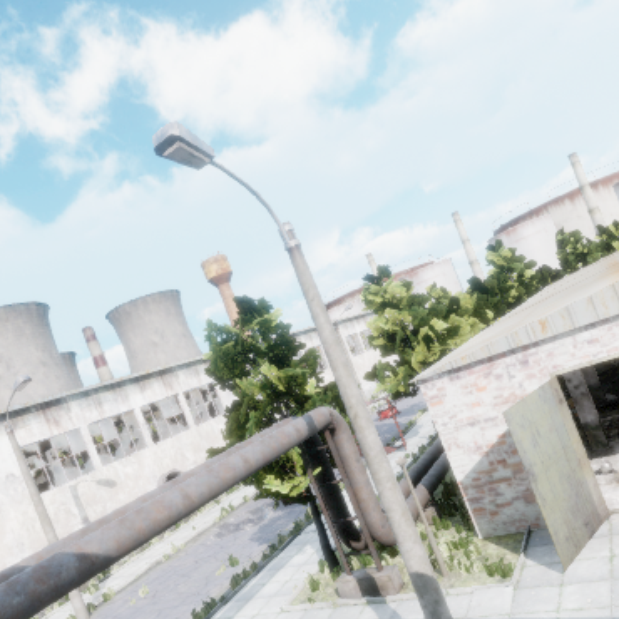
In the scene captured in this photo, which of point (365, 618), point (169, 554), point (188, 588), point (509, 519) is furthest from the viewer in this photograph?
point (169, 554)

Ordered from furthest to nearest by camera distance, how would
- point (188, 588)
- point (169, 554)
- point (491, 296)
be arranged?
point (491, 296)
point (169, 554)
point (188, 588)

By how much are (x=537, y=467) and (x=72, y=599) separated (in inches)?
769

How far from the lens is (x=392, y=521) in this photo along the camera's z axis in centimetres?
886

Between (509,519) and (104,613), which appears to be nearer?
(509,519)

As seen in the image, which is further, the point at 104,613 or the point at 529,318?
the point at 104,613

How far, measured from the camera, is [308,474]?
1468 cm

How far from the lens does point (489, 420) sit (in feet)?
48.2

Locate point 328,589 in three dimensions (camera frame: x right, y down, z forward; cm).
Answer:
(58, 856, 1533)

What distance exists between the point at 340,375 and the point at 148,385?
28317 mm

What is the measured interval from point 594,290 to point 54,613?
86.2ft

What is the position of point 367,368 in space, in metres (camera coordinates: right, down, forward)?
(6.84, 7.49, 63.28)

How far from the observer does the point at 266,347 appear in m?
16.3

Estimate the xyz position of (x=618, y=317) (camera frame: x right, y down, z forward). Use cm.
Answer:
(745, 28, 1309)

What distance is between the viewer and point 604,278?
16978 millimetres

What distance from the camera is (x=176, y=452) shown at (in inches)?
1358

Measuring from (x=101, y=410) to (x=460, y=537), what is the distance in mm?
23194

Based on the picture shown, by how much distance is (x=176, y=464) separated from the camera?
34.1 metres

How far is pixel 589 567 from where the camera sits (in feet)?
37.8

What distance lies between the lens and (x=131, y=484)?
3070 centimetres

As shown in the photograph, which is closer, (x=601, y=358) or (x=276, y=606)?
(x=601, y=358)

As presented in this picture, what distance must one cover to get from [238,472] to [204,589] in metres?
11.7

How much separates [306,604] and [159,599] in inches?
342
